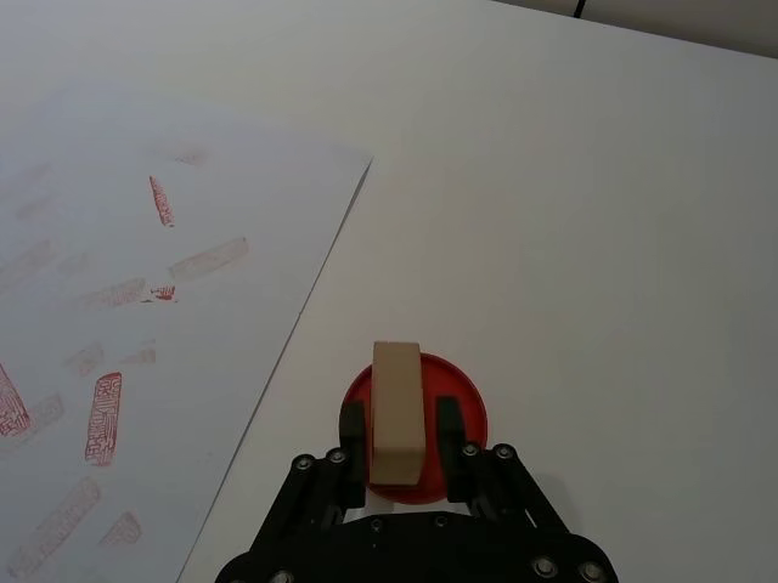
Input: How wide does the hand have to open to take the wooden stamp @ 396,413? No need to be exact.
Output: It measures about 2 centimeters.
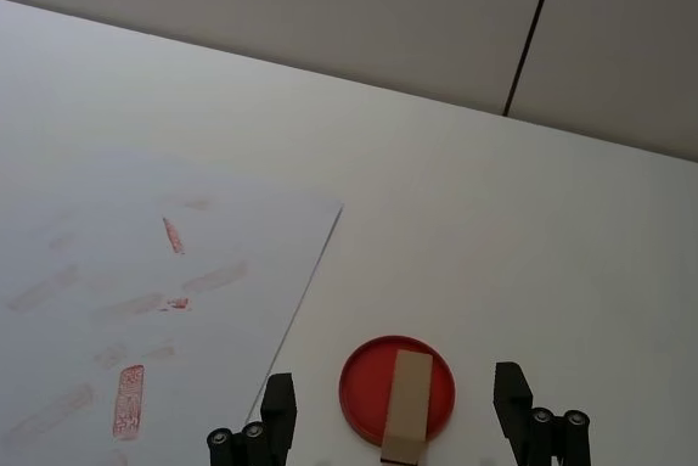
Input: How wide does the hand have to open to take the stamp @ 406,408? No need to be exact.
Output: It measures about 2 centimeters.
